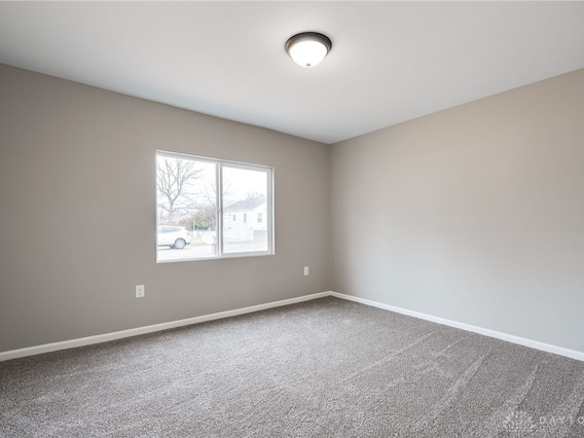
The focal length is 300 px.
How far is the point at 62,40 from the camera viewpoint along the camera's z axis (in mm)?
2167

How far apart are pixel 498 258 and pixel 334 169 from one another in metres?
2.53

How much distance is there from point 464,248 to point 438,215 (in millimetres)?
458

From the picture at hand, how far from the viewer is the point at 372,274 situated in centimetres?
423

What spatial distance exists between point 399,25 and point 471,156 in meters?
1.83

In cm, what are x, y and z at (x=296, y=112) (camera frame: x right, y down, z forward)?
(5, -125, 357)

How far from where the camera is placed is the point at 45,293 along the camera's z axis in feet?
8.64

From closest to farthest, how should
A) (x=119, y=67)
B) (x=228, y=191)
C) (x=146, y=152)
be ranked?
(x=119, y=67)
(x=146, y=152)
(x=228, y=191)

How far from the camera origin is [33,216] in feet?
8.49

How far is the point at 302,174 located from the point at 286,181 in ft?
1.11

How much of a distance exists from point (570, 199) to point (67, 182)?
4.44 m

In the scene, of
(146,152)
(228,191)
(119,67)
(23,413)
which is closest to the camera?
(23,413)

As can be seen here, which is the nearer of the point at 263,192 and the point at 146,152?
the point at 146,152

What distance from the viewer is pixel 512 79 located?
9.05 feet

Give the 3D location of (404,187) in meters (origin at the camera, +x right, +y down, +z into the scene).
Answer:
(1.43, -0.40, 3.88)

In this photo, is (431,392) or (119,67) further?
(119,67)

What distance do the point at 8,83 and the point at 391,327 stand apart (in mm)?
4225

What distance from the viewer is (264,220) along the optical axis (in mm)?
4246

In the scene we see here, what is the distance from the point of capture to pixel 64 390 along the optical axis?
205cm

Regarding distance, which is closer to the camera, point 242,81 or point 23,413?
point 23,413

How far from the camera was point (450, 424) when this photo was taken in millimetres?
1725

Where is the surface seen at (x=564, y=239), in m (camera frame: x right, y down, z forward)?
(2.37, 0.17, 2.66)

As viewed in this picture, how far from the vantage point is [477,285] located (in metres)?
3.20
